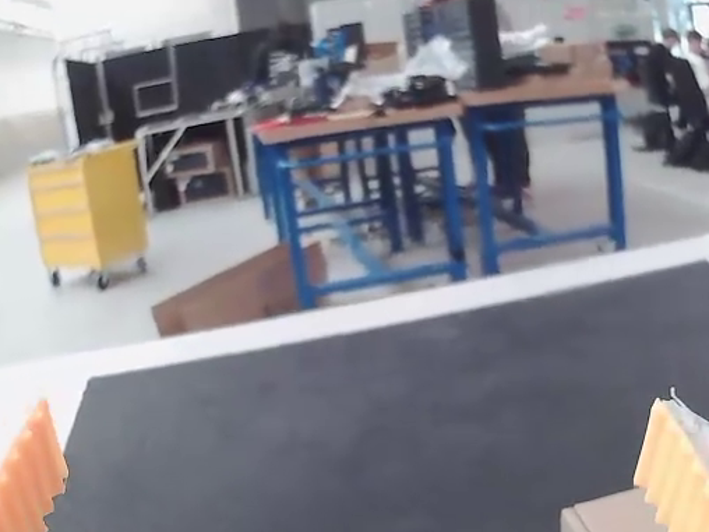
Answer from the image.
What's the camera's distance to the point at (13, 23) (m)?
7.60 metres.
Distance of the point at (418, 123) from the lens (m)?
2.90 metres.
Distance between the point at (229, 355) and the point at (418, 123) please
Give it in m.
2.06 metres.
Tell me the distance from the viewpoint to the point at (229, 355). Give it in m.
0.98 metres.
